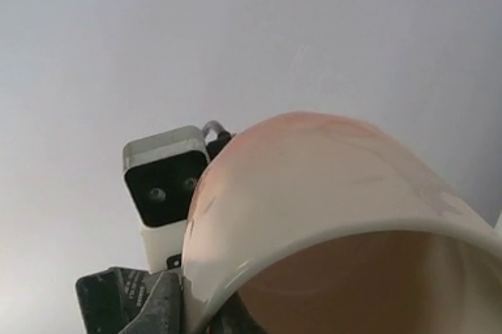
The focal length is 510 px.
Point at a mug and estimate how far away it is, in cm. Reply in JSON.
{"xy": [351, 251], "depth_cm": 18.3}
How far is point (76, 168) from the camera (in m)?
0.743
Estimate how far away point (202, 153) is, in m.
0.248
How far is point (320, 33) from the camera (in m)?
0.710
